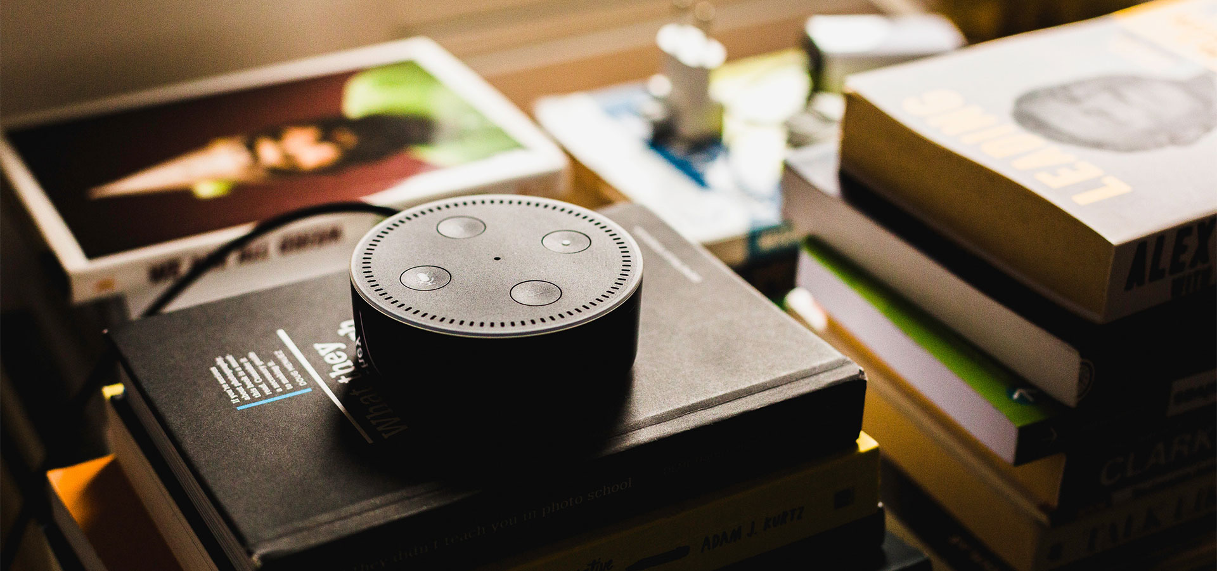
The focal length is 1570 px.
| the black smart speaker located at <499, 312> width | 8.2 cm |
| the circular speaker top located at <497, 266> depth value | 45.9 cm |
| the circular speaker top located at <497, 266> to the black smart speaker located at <499, 312> dist | 2.5 cm |
| the circular speaker top located at <497, 266> longest visible dimension | 8.5 cm |
